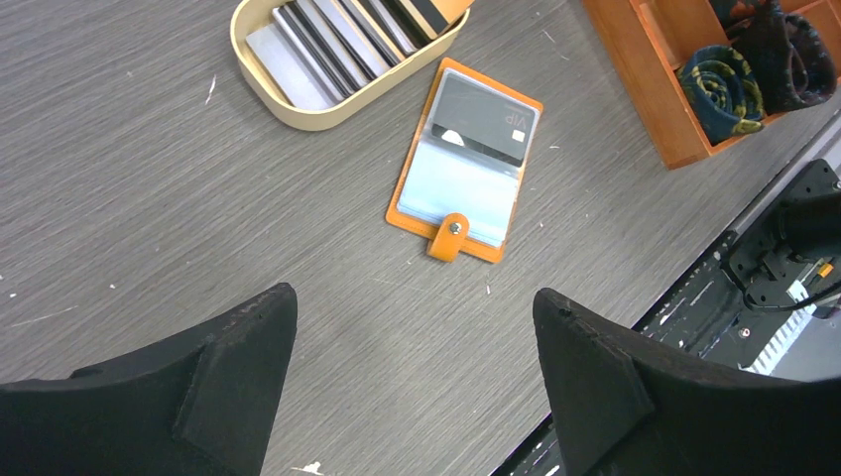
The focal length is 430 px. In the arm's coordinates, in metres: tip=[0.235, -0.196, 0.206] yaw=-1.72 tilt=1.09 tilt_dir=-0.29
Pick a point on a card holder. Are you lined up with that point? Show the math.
Card holder: at (447, 232)
Going straight down, the gripper lands at: (353, 311)
Offset right in the image: about 0.069 m
Offset up in the image: about 0.060 m
Image right, in the arm's axes = (cos(yaw), sin(yaw)) = (cos(-1.72), sin(-1.72)) = (-0.149, -0.989)
Image up, in the arm's axes = (-sin(yaw), cos(yaw)) = (0.989, -0.149)
Move = offset right * image right + offset up * image up = 0.069 * (-0.149, -0.989) + 0.060 * (0.989, -0.149) = (0.049, -0.077) m
Goal = tip + move = (0.235, -0.196) + (0.049, -0.077) = (0.284, -0.273) m
Distance to move = sqrt(0.049^2 + (-0.077)^2) = 0.091 m
Lined up (within 0.02 m)? 0.091 >= 0.02, so no
